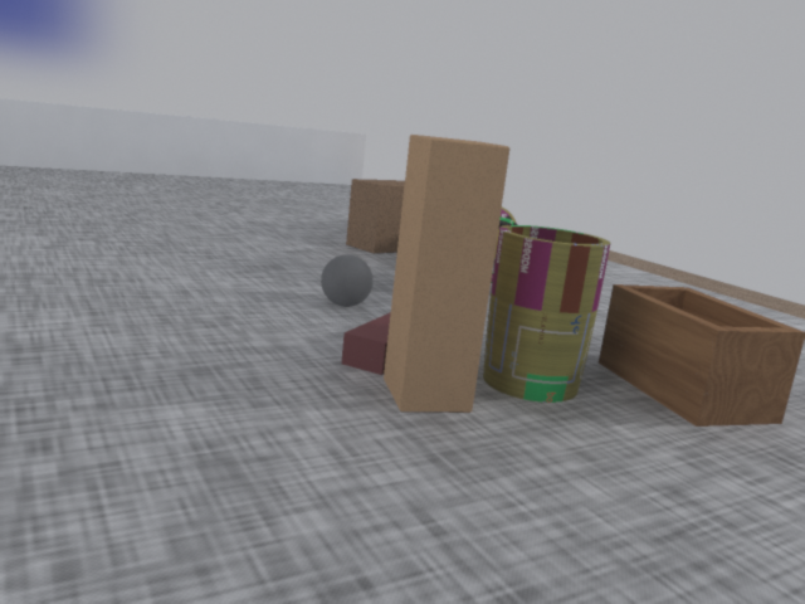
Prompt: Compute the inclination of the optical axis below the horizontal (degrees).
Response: 15°

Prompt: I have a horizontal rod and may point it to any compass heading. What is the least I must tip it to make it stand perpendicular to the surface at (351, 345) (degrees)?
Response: 0°

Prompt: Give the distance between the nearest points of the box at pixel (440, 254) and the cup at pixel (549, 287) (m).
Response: 0.02 m

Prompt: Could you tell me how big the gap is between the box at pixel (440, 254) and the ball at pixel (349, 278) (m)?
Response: 0.13 m

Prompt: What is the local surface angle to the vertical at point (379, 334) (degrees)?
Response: 89°

